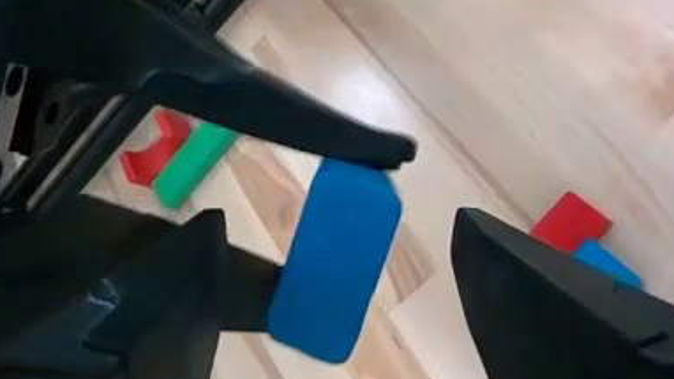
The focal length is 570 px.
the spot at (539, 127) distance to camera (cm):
33.0
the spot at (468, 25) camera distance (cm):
36.3
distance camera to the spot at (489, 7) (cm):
35.8
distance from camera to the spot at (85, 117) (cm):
53.1
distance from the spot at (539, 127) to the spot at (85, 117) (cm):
40.9
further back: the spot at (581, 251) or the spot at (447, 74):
spot at (447, 74)
